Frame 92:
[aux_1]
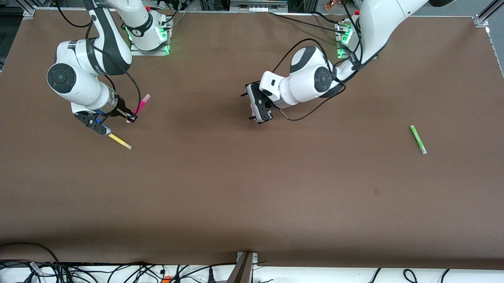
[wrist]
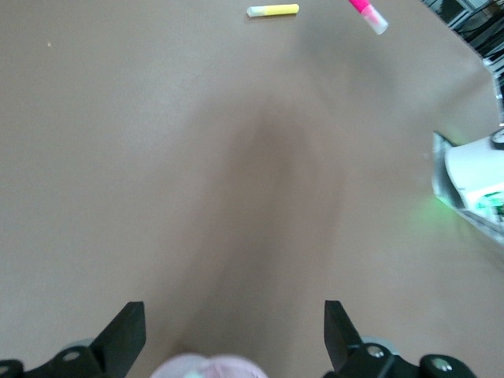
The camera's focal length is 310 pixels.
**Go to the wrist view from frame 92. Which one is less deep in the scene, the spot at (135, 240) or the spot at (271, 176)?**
spot at (135, 240)

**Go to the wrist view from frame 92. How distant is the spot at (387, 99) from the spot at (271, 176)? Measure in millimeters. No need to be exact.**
383

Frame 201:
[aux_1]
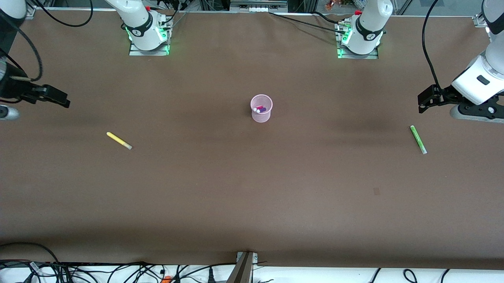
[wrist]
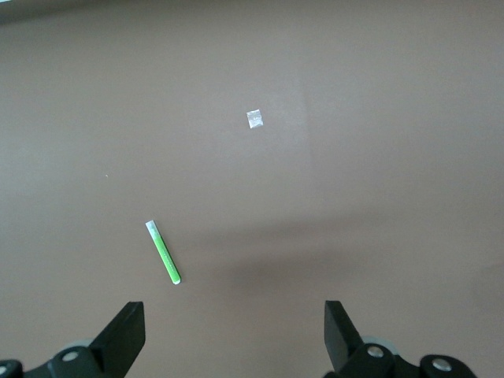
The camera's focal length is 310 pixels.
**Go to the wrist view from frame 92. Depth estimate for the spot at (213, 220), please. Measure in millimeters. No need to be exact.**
357

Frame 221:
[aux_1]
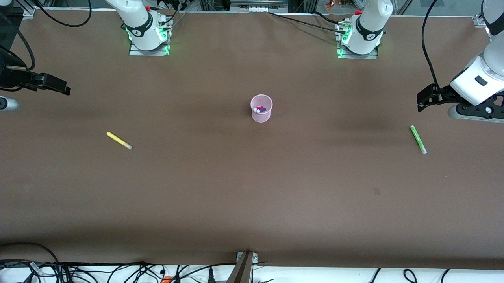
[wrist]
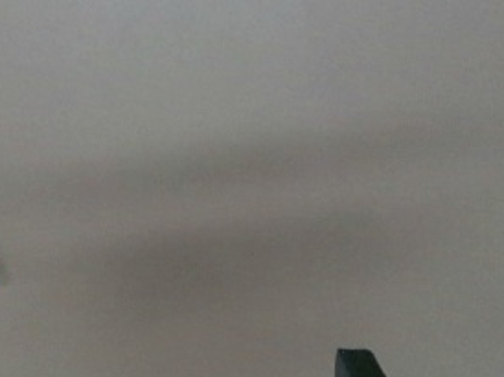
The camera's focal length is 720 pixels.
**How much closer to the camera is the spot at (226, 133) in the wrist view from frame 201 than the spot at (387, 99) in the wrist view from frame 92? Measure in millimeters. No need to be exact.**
89

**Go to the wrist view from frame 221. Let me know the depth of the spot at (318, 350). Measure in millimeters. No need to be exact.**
611

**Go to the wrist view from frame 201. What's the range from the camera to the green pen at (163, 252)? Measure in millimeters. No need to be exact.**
582

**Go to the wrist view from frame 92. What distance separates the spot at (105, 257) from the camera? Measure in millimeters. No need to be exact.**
290

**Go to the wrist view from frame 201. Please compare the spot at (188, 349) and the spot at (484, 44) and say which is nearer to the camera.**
spot at (484, 44)

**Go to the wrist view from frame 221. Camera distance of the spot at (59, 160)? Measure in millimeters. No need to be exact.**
563

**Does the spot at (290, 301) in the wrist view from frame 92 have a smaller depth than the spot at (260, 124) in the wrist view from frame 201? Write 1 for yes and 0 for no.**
1

